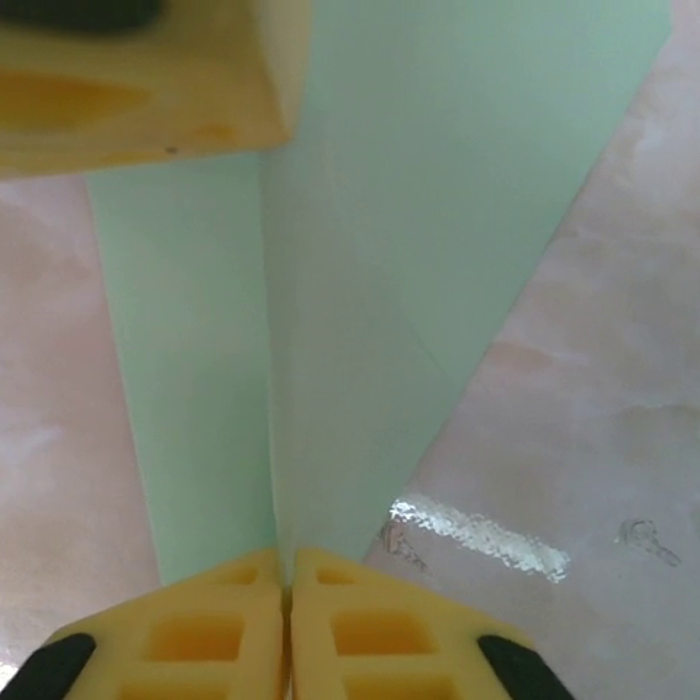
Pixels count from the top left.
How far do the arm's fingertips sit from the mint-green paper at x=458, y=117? 10.7 cm
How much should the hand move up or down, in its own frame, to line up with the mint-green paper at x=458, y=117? up 6.5 cm
